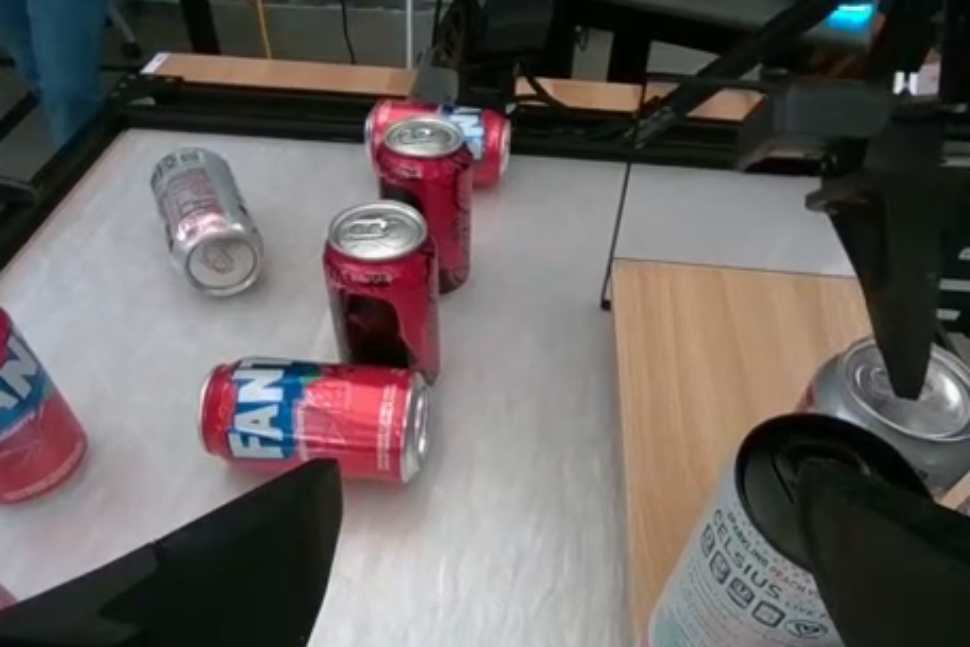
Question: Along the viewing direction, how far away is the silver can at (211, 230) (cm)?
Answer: 47.8 centimeters

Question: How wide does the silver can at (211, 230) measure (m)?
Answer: 0.059 meters

